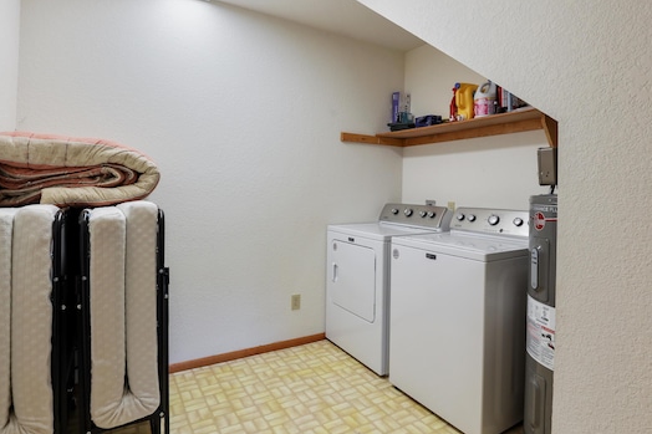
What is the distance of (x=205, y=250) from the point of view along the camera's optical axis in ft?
8.01

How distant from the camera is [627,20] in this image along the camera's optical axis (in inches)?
36.2

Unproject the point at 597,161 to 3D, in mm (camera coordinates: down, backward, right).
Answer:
(-158, -1003, 769)

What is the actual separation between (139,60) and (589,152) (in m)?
2.28

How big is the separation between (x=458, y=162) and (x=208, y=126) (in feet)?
5.60

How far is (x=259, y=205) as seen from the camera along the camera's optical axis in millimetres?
2585

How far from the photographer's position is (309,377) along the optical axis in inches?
90.8

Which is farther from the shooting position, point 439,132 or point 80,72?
point 439,132

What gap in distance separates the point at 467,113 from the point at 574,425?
1782 millimetres

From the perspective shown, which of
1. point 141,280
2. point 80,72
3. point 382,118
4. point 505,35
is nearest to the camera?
point 505,35

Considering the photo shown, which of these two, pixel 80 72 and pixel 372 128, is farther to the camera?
pixel 372 128

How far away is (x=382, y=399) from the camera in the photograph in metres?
2.05

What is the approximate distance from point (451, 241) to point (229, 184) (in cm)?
143

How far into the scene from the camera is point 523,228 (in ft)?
6.55

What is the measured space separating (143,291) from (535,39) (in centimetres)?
161

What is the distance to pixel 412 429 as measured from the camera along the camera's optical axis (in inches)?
70.5

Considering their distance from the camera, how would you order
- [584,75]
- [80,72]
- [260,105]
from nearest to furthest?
[584,75], [80,72], [260,105]

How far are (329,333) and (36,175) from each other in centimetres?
200

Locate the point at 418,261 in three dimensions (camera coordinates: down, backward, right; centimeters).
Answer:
(23, -194, 49)

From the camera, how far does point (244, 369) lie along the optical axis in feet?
7.95

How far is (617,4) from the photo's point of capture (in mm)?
935

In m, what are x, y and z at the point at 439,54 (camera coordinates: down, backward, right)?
(-1.23, -2.73, 0.86)

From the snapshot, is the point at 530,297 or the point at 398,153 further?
the point at 398,153
